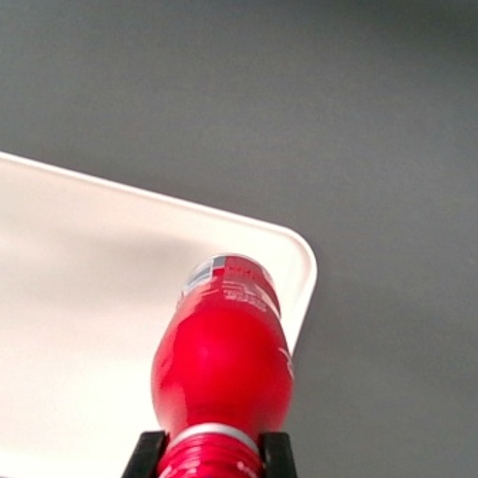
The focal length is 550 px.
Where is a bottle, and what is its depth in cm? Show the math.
Location: (222, 373)
Edge pixels: (155, 413), (285, 413)
Size in the image = 285 - 155 = 130 px
True size ≈ 4.2 cm
Depth = focal length * true size / size in the image = 550 * 4.2 / 130 = 17.8 cm
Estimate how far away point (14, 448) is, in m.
0.44
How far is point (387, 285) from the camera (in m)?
0.42
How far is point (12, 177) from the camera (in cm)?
38.5
